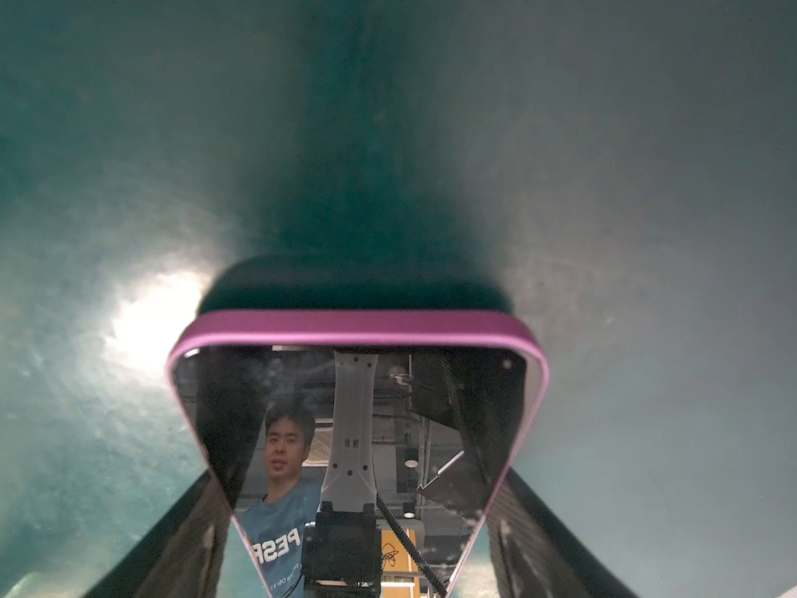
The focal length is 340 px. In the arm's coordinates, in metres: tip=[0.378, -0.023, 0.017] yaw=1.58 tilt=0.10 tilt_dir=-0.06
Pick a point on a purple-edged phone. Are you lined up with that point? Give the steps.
Purple-edged phone: at (349, 414)
Spot straight below the gripper: (353, 479)
Offset right in the image ~ -0.001 m
Offset up in the image ~ 0.035 m
Image right, in the arm's axes = (cos(yaw), sin(yaw)) = (cos(1.58), sin(1.58)) = (-0.009, 1.000)
Image up, in the arm's axes = (-sin(yaw), cos(yaw)) = (-1.000, -0.009)
Move = offset right * image right + offset up * image up = -0.001 * (-0.009, 1.000) + 0.035 * (-1.000, -0.009) = (-0.035, -0.001) m
Target = tip + move = (0.378, -0.023) + (-0.035, -0.001) = (0.343, -0.024) m
Length of the move = sqrt((-0.035)**2 + (-0.001)**2) = 0.035 m
Lined up (within 0.02 m)? 0.035 >= 0.02, so no
